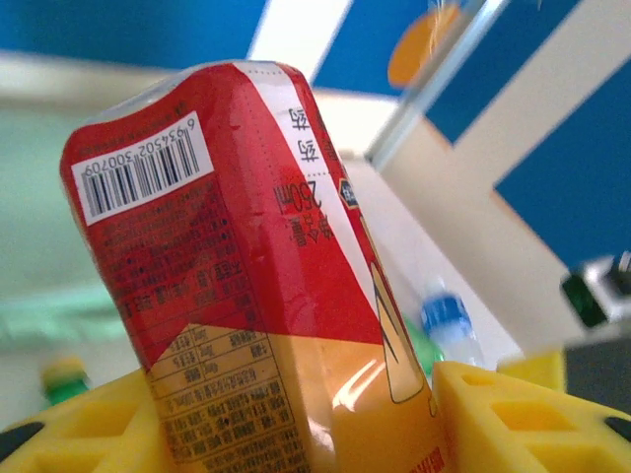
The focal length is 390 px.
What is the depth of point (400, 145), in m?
0.848
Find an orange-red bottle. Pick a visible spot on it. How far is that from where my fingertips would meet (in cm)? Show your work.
Where the fingertips would meet: pixel (322, 380), depth ≈ 9.4 cm
Orange-red bottle: pixel (228, 277), depth ≈ 6.4 cm
Ahead = object depth - fingertip depth = 6.4 - 9.4 = -3.0 cm
Right of the fingertips ≈ -1.6 cm
Down from the fingertips ≈ -2.8 cm
Distance = √(ahead² + right² + down²) = √((-3.0)² + (-1.6)² + (-2.8)²) = 4.4 cm
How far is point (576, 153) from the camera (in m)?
0.616
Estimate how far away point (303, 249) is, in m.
0.066
